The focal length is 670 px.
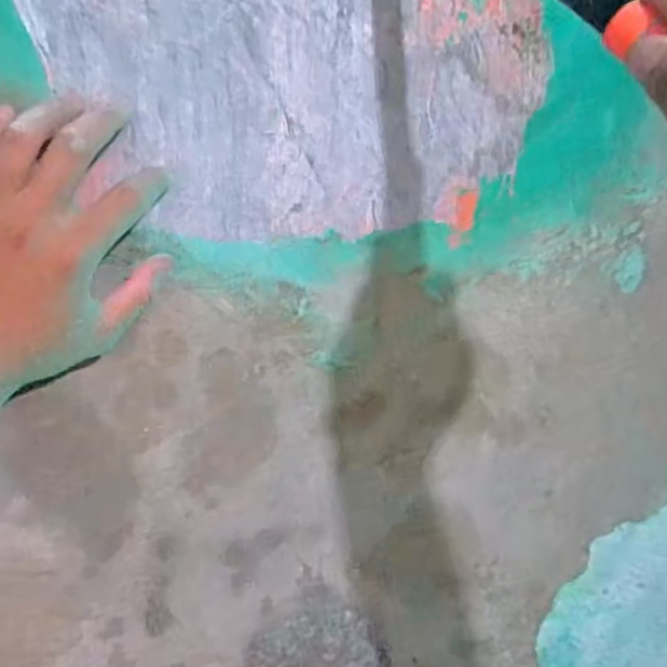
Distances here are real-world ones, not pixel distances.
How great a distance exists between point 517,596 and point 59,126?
1.722 feet

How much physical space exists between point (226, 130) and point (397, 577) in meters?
0.37

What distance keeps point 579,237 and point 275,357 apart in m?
0.25

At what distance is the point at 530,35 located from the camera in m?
0.45

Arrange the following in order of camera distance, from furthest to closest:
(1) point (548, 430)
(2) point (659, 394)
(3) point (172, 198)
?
(2) point (659, 394) → (1) point (548, 430) → (3) point (172, 198)

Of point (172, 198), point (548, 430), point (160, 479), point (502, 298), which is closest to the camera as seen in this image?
point (172, 198)

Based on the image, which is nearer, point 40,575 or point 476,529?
point 40,575

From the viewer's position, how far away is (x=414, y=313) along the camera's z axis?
1.591ft

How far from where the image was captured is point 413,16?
418mm

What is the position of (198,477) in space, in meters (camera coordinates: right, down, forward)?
(-0.090, 0.095, 0.449)

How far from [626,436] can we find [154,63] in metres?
0.49

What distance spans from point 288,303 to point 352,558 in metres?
0.21

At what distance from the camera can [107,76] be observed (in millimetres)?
355

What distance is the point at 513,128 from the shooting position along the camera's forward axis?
47.1 centimetres

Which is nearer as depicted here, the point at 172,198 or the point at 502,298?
the point at 172,198

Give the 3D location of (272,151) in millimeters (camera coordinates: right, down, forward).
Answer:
(-38, -112, 407)

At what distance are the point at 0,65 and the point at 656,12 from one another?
0.31m

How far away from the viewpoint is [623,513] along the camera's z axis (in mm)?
621

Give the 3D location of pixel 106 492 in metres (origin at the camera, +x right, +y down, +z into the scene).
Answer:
(-0.144, 0.100, 0.426)

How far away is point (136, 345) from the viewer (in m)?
0.41

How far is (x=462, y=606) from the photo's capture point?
0.58 meters

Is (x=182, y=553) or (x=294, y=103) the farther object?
(x=182, y=553)

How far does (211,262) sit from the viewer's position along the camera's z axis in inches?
16.17
